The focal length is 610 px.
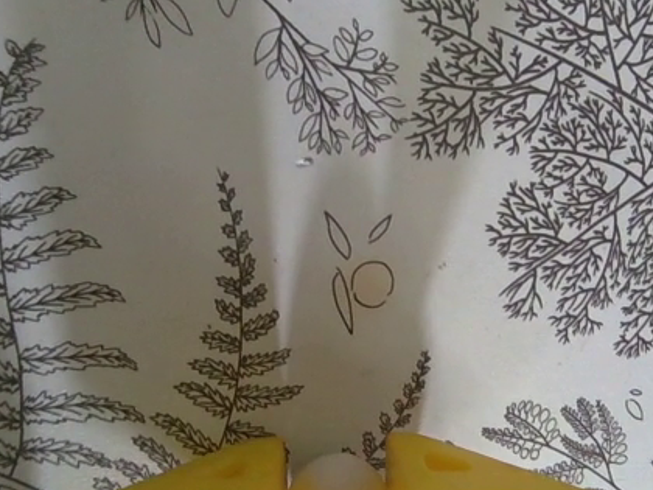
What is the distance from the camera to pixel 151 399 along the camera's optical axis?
0.086 metres

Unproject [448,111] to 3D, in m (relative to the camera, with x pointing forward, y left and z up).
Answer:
(0.092, -0.018, 0.020)

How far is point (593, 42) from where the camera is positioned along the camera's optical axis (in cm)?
9.7

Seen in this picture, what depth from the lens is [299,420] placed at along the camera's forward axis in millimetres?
94

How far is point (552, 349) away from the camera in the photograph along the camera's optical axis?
0.350ft

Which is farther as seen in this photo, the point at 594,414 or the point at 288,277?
the point at 594,414

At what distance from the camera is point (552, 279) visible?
104 millimetres

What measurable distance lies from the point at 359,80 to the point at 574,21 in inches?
1.49

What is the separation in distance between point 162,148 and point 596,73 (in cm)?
7.0

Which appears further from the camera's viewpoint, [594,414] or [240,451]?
[594,414]

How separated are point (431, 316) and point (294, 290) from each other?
0.92 inches

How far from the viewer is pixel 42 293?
79 mm

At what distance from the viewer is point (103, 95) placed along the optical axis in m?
0.076

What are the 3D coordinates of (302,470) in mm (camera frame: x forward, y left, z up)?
(93, 4, -34)

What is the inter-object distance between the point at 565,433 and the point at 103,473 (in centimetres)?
8.0

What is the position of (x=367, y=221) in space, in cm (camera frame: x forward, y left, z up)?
(9.1, -0.6, 0.4)

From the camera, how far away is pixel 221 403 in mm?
90

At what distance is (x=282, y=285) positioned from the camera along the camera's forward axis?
0.291 feet

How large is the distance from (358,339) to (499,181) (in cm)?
3.4

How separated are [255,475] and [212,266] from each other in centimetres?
2.8

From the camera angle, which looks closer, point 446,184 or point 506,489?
point 506,489
